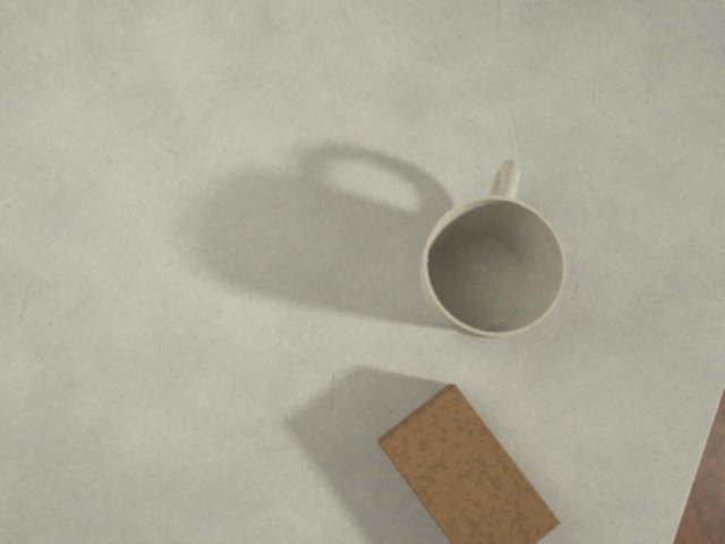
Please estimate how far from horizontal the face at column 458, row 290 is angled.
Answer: 0°
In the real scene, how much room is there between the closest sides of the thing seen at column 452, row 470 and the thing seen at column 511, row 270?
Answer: 29 mm
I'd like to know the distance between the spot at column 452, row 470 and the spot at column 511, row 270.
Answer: 127 mm
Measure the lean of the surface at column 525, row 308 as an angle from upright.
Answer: 9°
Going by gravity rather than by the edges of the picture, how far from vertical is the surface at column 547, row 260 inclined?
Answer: 3°
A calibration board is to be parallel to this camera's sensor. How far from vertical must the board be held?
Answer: 80°
